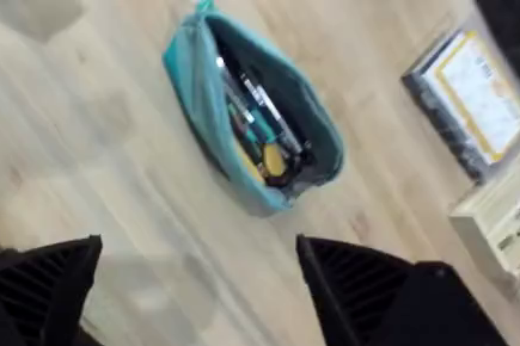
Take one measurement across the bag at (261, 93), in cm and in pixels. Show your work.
Actual size ≈ 12.2 cm
Edges: (198, 138), (296, 70)
Size in the image = √((296 - 198)² + (138 - 70)²) = 119 px
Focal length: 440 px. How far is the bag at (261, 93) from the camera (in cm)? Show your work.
Depth = focal length · actual size / size in the image = 440 · 12.2 / 119 = 45.1 cm
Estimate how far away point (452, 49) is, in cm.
56.9
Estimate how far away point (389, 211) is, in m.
0.585
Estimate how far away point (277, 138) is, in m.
0.495
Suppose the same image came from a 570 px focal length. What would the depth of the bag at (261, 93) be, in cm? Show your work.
Depth = focal length · actual size / size in the image = 570 · 12.2 / 119 = 58.4 cm
